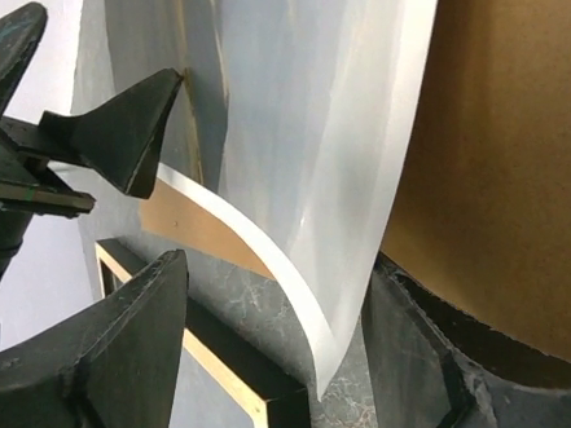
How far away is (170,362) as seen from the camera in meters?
0.12

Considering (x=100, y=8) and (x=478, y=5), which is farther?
(x=100, y=8)

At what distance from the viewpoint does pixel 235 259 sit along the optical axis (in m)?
0.28

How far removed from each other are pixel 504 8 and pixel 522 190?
4.0 centimetres

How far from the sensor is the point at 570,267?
0.378 feet

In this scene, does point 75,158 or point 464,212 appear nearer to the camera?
point 464,212

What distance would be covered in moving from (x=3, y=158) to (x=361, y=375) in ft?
0.68

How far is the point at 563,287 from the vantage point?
0.12 meters

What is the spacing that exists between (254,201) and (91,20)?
39.3 centimetres

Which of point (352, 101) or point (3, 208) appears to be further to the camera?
point (3, 208)

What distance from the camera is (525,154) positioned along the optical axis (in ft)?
0.40

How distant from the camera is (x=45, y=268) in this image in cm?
93.6

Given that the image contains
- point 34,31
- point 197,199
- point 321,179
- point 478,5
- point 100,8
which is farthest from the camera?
point 100,8

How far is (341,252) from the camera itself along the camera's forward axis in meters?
0.19

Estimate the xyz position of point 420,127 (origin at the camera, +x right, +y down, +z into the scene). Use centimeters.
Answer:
(3.6, -2.3, 14.9)

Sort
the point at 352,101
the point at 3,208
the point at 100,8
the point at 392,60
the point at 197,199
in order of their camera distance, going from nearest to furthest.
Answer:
the point at 392,60 < the point at 352,101 < the point at 3,208 < the point at 197,199 < the point at 100,8

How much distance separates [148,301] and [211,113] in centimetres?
19.2

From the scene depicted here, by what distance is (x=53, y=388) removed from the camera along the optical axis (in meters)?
0.06

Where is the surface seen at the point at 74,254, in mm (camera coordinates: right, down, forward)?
(-364, 69, 960)

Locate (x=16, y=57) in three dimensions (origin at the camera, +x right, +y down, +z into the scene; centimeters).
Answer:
(-11.5, -6.7, 23.5)

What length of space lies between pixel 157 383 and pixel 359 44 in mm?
108

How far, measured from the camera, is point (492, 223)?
0.13 m
